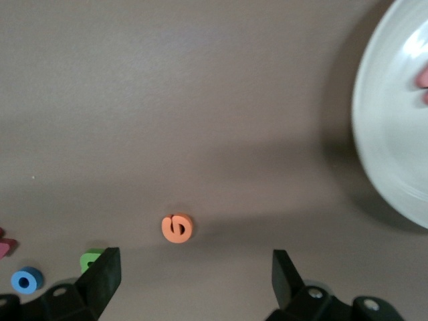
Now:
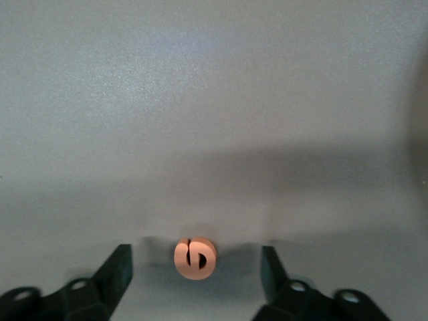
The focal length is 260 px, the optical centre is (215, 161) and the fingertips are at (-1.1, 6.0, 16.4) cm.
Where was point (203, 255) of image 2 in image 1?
[182, 225]
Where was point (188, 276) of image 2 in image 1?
[172, 240]
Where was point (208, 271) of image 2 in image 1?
[187, 236]
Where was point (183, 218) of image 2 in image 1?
[168, 199]
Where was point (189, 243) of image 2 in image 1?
[172, 217]
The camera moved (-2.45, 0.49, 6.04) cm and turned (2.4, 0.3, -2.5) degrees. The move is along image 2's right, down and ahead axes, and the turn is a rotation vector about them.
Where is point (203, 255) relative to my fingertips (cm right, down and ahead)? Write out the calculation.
In image 1: (182, 225)
Lens distortion: small
Corrected for the turn = (182, 225) rotated by (-2.4, -0.3, 2.5) degrees = (177, 235)
Parallax in x = 177 - 203 = -26 px
Pixels from centre = 177 - 215 = -38 px
Depth = (focal length * move right - pixels from centre * move ahead) / parallax = (260 * (-2.45) - (-38) * 6.04) / (-26) = (-637 - (-229.52)) / (-26) = -407.48 / (-26) = 15.7 cm
Right of the camera = (x - centre x) * depth / focal length = (203 - 215) * 15.7 / 260 = -0.7 cm
Down from the camera = (y - centre y) * depth / focal length = (255 - 161) * 15.7 / 260 = 5.7 cm
Offset = (right, down, depth) - fingertips = (-0.7, 5.7, 15.7) - (-1.1, 6.0, 16.4) = (0.4, -0.3, -0.7) cm
Between the fingers? yes
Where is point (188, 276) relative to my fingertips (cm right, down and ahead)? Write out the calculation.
In image 1: (172, 240)
Lens distortion: small
Corrected for the turn = (172, 240) rotated by (-2.4, -0.3, 2.5) degrees = (166, 250)
Parallax in y = 250 - 276 = -26 px
Pixels from centre = 250 - 161 = 89 px
Depth = (focal length * move down - pixels from centre * move ahead) / parallax = (260 * 0.49 - 89 * 6.04) / (-26) = (127.4 - 537.56) / (-26) = -410.16 / (-26) = 15.8 cm
Right of the camera = (x - centre x) * depth / focal length = (188 - 215) * 15.8 / 260 = -1.6 cm
Down from the camera = (y - centre y) * depth / focal length = (276 - 161) * 15.8 / 260 = 7.0 cm
Offset = (right, down, depth) - fingertips = (-1.6, 7.0, 15.8) - (-1.1, 6.0, 16.4) = (-0.5, 1.0, -0.6) cm
Between the fingers? yes
